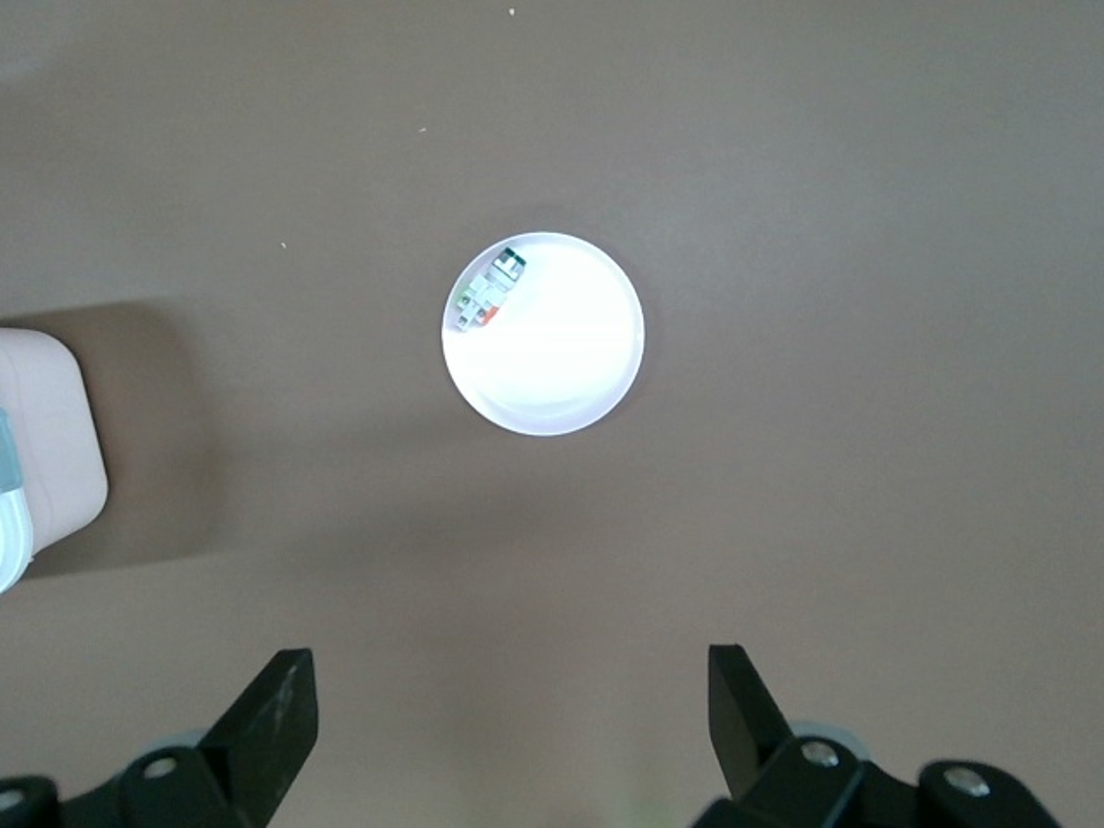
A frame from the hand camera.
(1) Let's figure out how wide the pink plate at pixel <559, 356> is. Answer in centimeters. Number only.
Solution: 18.7
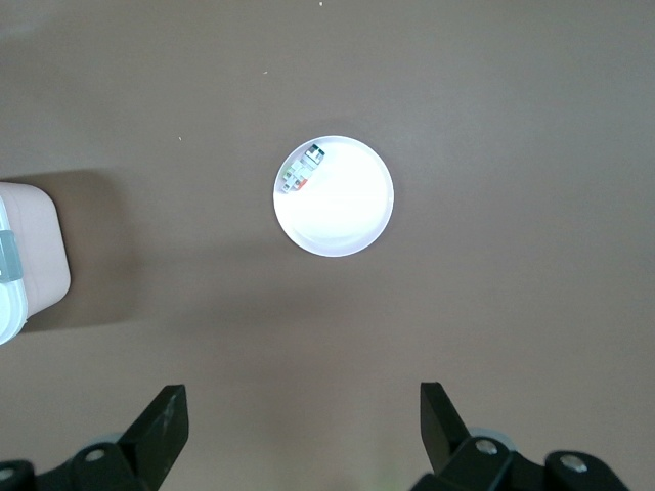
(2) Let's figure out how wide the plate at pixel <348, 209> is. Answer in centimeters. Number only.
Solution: 18.5
